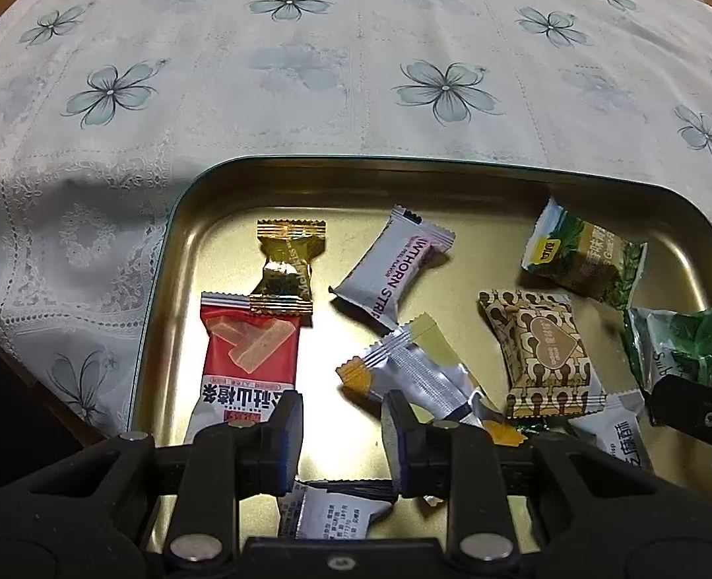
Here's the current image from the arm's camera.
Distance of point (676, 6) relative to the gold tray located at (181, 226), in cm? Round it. about 71 centimeters
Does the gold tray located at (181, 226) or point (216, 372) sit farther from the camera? the gold tray located at (181, 226)
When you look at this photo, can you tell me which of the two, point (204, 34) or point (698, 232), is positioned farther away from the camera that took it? point (204, 34)
